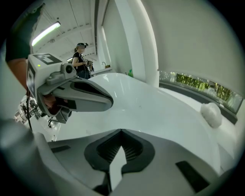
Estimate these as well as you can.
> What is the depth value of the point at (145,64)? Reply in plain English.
The depth of the point at (145,64) is 415 millimeters.
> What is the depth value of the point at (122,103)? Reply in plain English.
The depth of the point at (122,103) is 783 millimeters.
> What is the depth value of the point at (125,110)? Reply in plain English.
The depth of the point at (125,110) is 763 millimeters.
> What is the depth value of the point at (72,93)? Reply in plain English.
The depth of the point at (72,93) is 80 millimeters.
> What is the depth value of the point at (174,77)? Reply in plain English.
The depth of the point at (174,77) is 441 millimeters.
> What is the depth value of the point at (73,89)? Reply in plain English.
The depth of the point at (73,89) is 90 millimeters.
